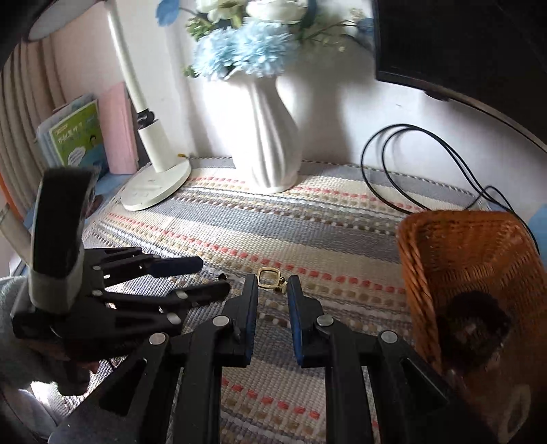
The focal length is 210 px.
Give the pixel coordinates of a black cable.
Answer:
(383,162)

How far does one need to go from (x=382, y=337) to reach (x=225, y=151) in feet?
1.298

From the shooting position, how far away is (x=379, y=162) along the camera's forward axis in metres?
0.287

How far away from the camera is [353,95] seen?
0.234 meters

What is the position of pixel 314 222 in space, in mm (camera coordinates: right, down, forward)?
(48, -5, 238)

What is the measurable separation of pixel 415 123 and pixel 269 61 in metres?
0.219

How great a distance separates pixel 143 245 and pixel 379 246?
0.983 feet

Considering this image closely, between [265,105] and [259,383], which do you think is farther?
[265,105]

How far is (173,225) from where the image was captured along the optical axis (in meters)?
0.274

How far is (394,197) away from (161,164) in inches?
15.75

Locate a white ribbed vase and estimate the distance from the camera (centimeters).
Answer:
[270, 137], 22.2 centimeters

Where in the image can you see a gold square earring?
(269, 276)

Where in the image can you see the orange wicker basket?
(462,246)

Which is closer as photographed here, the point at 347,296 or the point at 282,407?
the point at 282,407

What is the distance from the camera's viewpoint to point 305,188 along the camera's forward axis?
0.286 m

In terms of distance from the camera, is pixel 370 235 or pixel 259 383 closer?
pixel 259 383

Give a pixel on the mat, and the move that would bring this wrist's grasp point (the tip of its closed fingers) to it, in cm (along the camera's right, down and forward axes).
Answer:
(308,225), offset (3.9, -3.8, 10.8)

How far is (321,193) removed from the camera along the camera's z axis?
27.2 centimetres

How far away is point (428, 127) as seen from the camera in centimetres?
21.4

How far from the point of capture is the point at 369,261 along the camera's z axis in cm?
19.2

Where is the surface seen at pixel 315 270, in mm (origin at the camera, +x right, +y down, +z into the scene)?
(42, 42, 197)

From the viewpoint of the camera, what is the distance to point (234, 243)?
23.7cm
